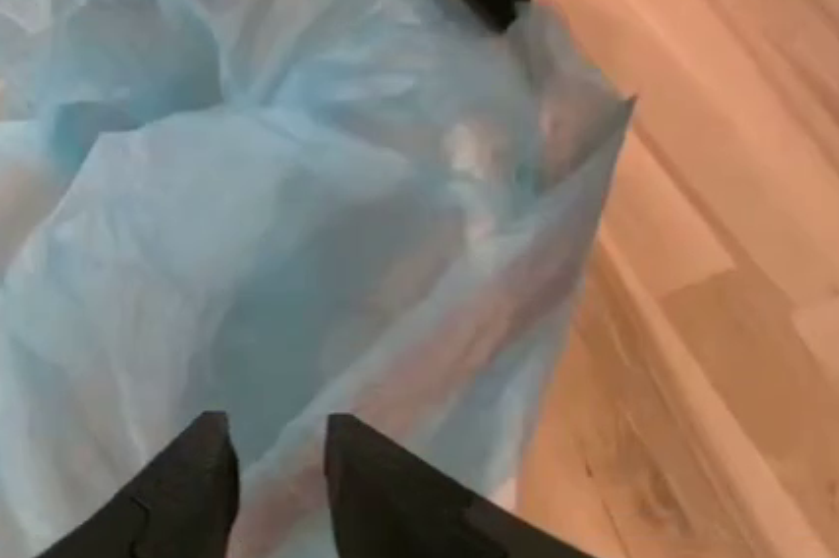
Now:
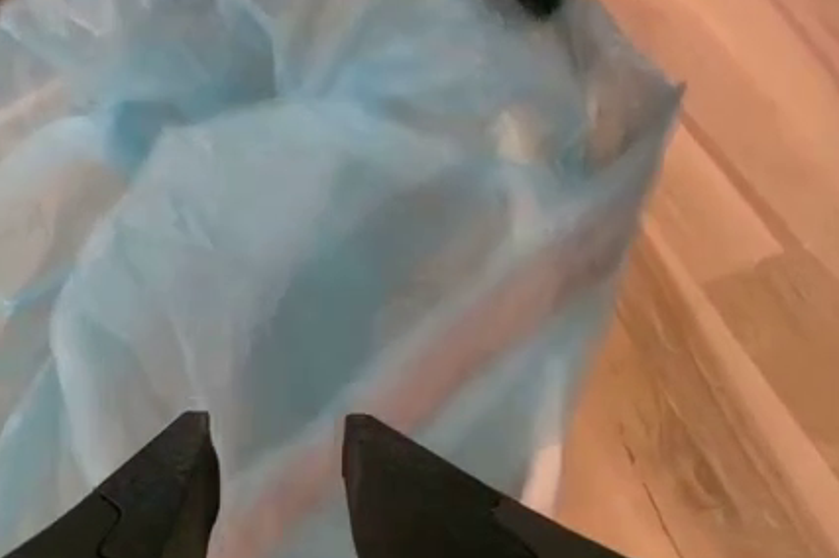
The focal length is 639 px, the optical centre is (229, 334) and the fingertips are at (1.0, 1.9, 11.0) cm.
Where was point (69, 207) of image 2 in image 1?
[5, 217]
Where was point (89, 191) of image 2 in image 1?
[25, 200]
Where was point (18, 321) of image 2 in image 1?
out of view
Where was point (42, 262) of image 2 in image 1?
out of view
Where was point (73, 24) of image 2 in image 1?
[7, 21]
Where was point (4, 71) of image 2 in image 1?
out of view
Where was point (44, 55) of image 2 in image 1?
out of view
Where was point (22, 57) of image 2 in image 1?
out of view
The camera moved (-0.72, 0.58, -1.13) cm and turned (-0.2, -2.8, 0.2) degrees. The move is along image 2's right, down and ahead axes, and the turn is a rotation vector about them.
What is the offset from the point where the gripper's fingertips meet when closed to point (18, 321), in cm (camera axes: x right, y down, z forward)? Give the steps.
In image 1: out of view, so can't triangulate
Depth by eye ≈ 19.2 cm
Right of the camera = (x - centre x) × depth / focal length = (18 - 229) × 19.2 / 639 = -6.3 cm
Down from the camera = (y - centre y) × depth / focal length = (321 - 334) × 19.2 / 639 = -0.4 cm
Offset = (right, down, depth) - fingertips = (-6.3, -0.4, 19.2) - (1.0, 1.9, 11.0) = (-7.3, -2.3, 8.2) cm
Is that point where the fingertips would close? no
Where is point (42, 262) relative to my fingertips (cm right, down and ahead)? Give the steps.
In image 1: out of view, so can't triangulate
Depth by eye ≈ 19.3 cm
Right of the camera = (x - centre x) × depth / focal length = (42 - 229) × 19.3 / 639 = -5.6 cm
Down from the camera = (y - centre y) × depth / focal length = (262 - 334) × 19.3 / 639 = -2.2 cm
Offset = (right, down, depth) - fingertips = (-5.6, -2.2, 19.3) - (1.0, 1.9, 11.0) = (-6.6, -4.1, 8.3) cm
Is that point where the fingertips would close? no
